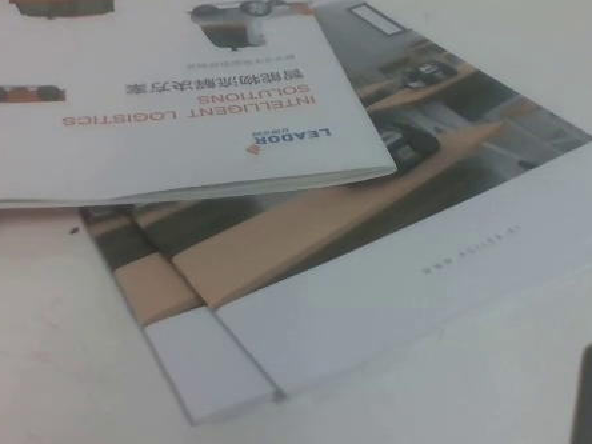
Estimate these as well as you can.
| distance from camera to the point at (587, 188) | 36.1 centimetres |
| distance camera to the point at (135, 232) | 33.3 centimetres |
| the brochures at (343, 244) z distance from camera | 32.8 centimetres |
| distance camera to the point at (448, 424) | 26.1 centimetres |
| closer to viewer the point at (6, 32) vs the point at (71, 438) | the point at (71, 438) |
